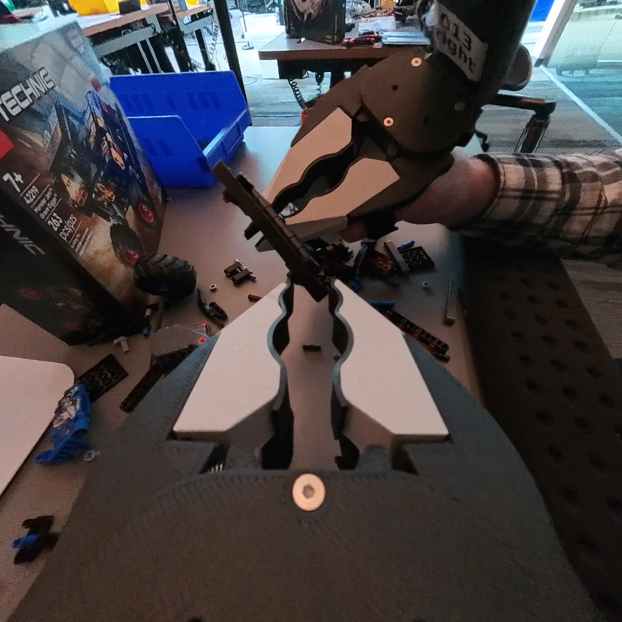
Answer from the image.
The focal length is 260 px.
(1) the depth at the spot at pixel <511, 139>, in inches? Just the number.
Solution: 78.9
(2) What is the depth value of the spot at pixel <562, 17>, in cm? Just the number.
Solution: 261.4
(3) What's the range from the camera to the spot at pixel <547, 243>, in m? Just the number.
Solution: 0.260
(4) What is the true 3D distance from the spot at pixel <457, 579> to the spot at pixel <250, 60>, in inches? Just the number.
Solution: 195.0
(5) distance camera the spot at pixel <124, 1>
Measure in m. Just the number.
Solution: 1.730
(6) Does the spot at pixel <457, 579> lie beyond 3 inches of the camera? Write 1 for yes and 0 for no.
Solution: 0
